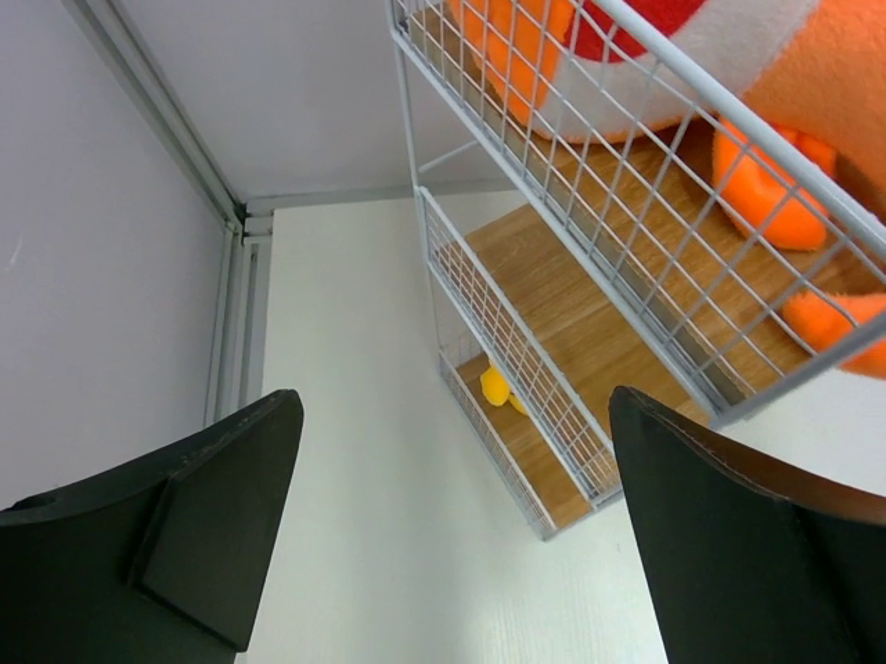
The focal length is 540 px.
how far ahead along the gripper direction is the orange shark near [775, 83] That'd be 47 millimetres.
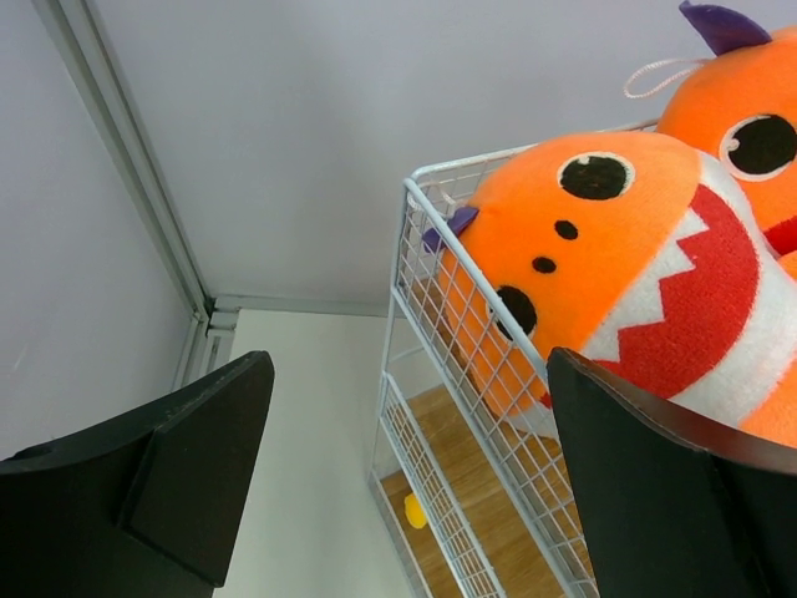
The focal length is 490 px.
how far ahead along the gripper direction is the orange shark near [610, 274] That'd be 22 millimetres.
